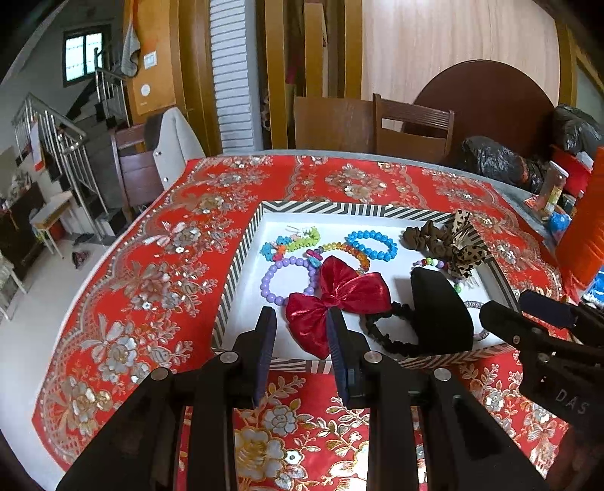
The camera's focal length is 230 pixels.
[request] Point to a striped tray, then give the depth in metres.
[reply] (241, 260), 0.257 m
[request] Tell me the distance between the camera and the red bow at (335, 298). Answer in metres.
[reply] That's 0.221 m.
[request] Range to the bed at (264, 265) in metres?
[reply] The camera can't see the bed from here.
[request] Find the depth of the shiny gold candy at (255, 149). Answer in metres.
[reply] No shiny gold candy in view, so I can't say.
